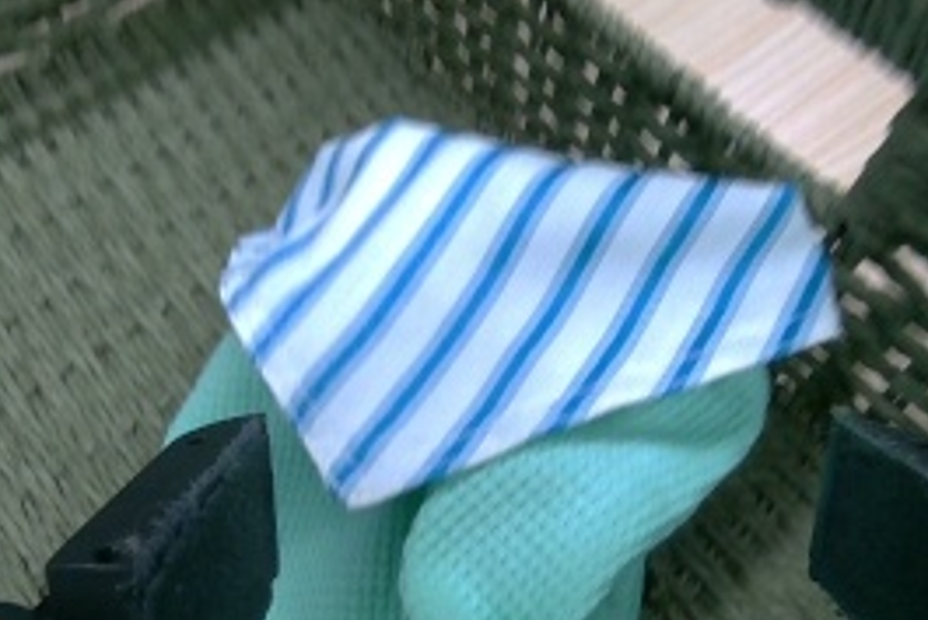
In the depth comparison of the striped cloth and the basket, the closer one is the striped cloth.
Based on the photo, the length of the striped cloth is estimated at 98 mm.
